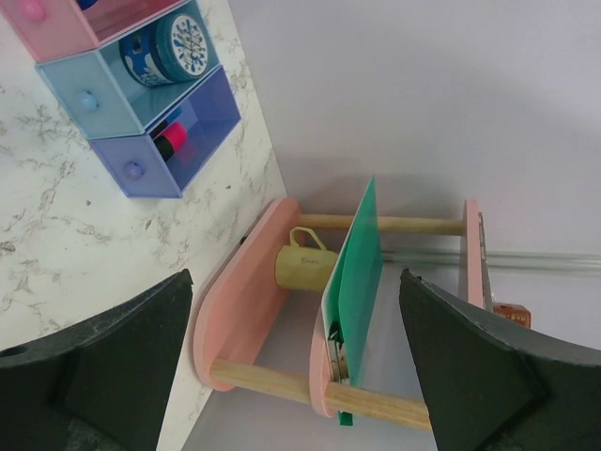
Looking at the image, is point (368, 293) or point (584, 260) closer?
point (368, 293)

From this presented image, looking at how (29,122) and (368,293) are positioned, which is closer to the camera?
(29,122)

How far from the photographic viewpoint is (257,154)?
67.1 centimetres

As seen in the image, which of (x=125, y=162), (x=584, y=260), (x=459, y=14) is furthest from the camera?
(x=584, y=260)

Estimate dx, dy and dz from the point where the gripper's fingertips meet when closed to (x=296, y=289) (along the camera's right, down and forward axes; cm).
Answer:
(-0.3, 10.9, 60.5)

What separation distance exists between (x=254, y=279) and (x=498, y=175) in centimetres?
44.0

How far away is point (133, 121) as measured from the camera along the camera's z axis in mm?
325

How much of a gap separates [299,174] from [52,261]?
49.1 centimetres

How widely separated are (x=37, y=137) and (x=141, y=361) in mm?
309

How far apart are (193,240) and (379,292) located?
38.7 cm

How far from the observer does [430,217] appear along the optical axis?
70.4 cm

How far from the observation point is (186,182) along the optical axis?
1.302 feet

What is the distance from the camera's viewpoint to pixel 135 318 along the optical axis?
97 mm

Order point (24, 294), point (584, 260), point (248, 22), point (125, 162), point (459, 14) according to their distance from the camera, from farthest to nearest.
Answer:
point (584, 260), point (248, 22), point (459, 14), point (125, 162), point (24, 294)

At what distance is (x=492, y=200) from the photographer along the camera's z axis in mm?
642

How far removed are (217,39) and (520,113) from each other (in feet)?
1.536

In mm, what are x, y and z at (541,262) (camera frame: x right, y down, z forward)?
(449, 67, 672)

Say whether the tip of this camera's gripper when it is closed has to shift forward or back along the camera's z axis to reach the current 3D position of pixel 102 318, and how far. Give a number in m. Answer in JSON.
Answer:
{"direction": "back", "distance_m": 0.055}

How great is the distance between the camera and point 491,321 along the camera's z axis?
8.9 centimetres

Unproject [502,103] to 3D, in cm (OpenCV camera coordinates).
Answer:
(30.3, -18.2, 54.0)

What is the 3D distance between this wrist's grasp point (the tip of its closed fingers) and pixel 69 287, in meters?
0.297

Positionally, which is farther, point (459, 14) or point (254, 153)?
point (254, 153)

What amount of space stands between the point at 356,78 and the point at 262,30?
17.1cm

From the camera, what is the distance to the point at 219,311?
0.514m

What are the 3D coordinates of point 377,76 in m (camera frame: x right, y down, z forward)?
(0.125, -0.236, 0.576)

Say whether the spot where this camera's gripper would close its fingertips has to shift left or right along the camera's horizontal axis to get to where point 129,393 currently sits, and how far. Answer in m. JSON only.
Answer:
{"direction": "left", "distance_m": 0.042}

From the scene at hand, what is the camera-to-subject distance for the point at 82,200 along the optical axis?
0.358m
